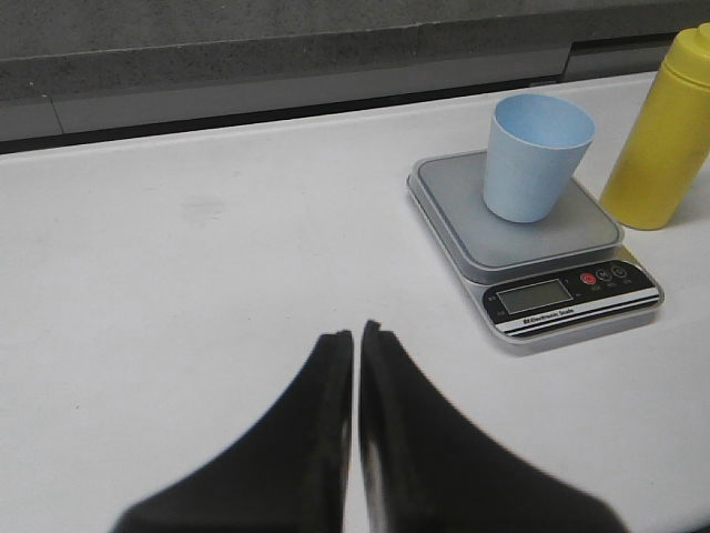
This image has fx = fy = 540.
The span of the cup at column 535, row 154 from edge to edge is 66 millimeters.
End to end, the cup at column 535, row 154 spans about 100 millimeters.
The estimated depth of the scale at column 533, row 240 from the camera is 436 millimeters.
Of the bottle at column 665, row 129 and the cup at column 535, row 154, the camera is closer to the cup.
